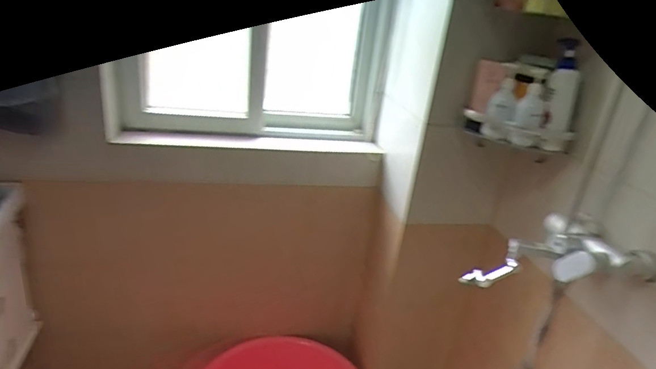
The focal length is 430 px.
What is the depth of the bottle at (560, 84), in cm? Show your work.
Edges: (572, 37), (553, 130)
Physical size ~ 22.0 cm
Size in pixels = sqrt((572 - 553)**2 + (130 - 37)**2) = 95 px
Distance from the camera = focal length * physical size / size in pixels = 430 * 22.0 / 95 = 99.6 cm
